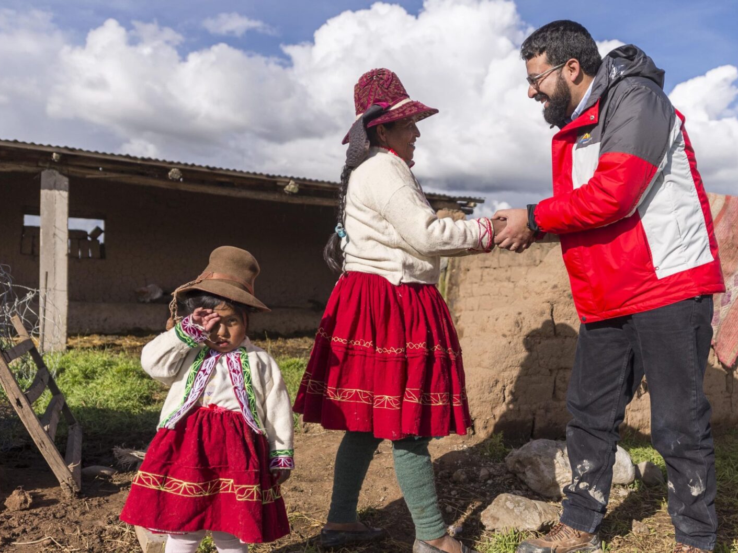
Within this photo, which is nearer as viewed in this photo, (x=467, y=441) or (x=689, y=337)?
(x=689, y=337)

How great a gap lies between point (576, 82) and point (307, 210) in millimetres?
10751

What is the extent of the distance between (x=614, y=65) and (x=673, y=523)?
5.96 feet

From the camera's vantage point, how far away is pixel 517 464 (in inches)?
146

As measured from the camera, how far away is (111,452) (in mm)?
4387

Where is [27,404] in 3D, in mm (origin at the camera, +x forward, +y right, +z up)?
(3342, -1639, -620)

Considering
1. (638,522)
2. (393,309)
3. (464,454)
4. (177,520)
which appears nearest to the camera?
(177,520)

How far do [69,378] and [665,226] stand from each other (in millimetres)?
5740

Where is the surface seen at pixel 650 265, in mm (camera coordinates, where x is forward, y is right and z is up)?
(2457, 1064, 43)

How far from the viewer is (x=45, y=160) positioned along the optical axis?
28.1 feet

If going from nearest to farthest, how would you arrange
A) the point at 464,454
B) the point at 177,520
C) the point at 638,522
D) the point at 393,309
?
the point at 177,520 < the point at 393,309 < the point at 638,522 < the point at 464,454

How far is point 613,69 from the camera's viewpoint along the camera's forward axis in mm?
2541

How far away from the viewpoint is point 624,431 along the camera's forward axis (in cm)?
442

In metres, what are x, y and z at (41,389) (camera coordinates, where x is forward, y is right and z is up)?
(3.90, -1.84, -0.64)

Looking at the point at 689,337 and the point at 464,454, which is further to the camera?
the point at 464,454

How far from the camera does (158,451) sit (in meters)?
2.22

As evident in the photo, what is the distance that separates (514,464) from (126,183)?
9626mm

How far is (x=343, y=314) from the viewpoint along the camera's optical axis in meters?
2.62

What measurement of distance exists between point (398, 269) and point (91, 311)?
9043 mm

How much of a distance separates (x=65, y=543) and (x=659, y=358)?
8.50 feet

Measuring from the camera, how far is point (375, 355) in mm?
2559

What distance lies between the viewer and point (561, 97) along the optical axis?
2668mm

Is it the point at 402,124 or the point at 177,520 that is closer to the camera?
the point at 177,520
